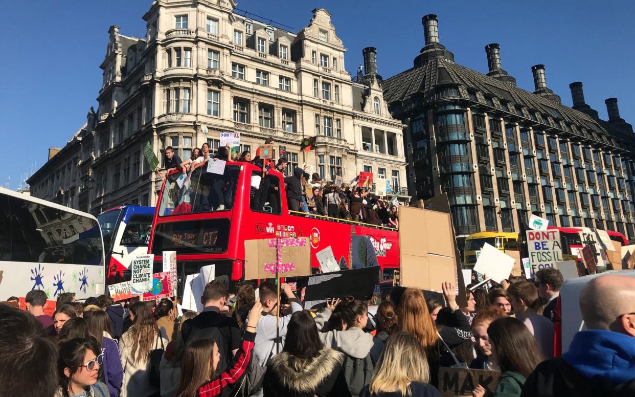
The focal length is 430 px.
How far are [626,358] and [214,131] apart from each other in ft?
107

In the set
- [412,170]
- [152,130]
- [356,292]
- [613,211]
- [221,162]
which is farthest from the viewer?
[613,211]

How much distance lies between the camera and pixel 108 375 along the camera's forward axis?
4.16 m

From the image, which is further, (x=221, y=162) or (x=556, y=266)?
(x=221, y=162)

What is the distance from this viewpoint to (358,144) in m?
40.8

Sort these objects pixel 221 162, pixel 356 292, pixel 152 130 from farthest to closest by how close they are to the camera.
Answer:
pixel 152 130 → pixel 221 162 → pixel 356 292

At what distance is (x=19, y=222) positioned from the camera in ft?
30.6

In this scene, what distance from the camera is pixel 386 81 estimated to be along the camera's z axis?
2557 inches

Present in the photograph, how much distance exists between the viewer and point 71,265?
35.7 ft

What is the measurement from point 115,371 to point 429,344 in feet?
9.94

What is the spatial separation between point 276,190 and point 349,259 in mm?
3700

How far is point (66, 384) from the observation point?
3.11m

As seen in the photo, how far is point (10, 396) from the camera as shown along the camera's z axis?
1464mm

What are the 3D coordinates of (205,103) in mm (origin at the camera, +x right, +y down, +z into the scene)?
(-8368, -7071, 32188)

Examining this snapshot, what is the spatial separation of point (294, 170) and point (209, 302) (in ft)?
30.8

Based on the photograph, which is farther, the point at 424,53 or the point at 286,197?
the point at 424,53

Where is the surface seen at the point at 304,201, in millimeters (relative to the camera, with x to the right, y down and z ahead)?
(-439, 112, 14531)

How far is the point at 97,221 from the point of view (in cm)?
1255

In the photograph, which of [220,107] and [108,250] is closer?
[108,250]

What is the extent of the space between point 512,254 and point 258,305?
9.57 meters

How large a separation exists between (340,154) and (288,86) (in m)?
7.56

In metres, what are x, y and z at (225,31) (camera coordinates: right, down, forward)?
(-7.40, -13.34, 34.59)

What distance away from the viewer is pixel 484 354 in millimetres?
3592
